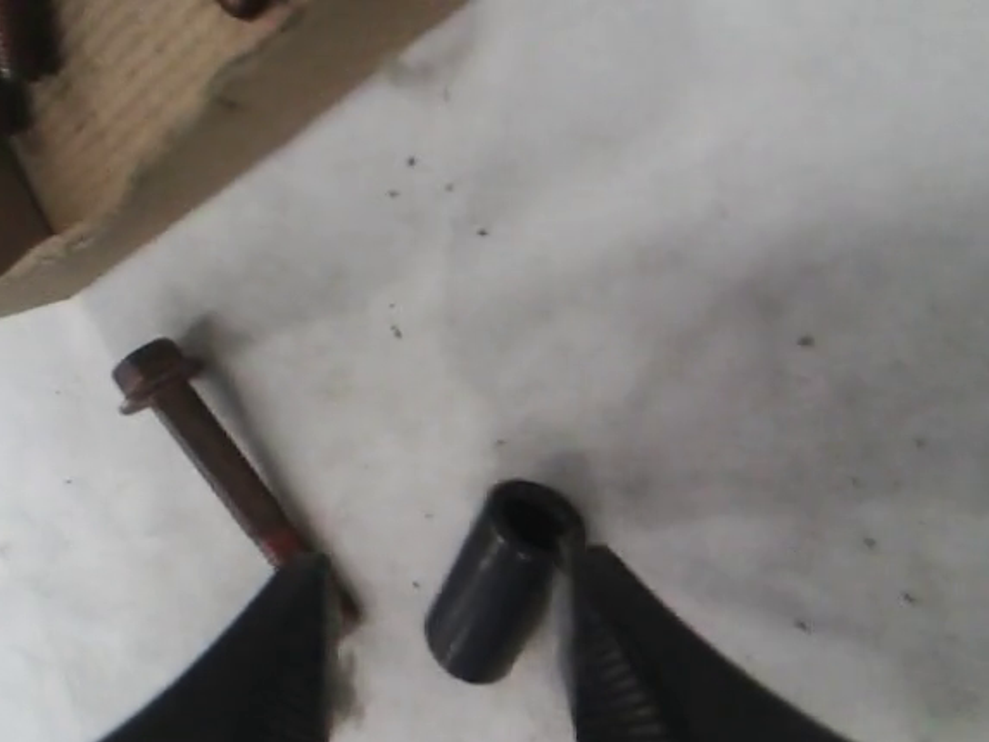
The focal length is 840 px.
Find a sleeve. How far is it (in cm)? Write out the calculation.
Location: (497, 577)
Endpoints: (452, 673), (549, 491)
Size in pixels = √((549 − 452)² + (673 − 491)²) = 206 px
Physical size ≈ 3.7 cm
Distance = focal length × physical size ÷ size in pixels = 840 × 3.7 ÷ 206 = 15.1 cm
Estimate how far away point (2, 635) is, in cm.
30.6
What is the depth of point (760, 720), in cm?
7.5
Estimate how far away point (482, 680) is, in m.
0.152
